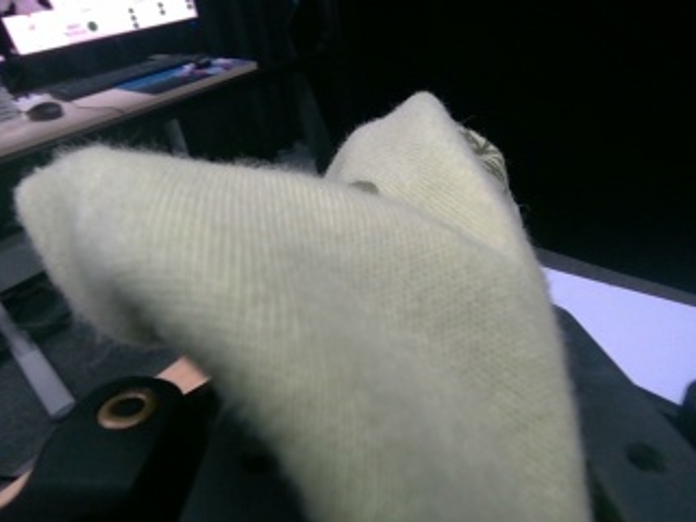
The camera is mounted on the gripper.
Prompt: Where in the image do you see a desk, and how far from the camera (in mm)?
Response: (59,120), 1095 mm

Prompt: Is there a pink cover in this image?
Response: no

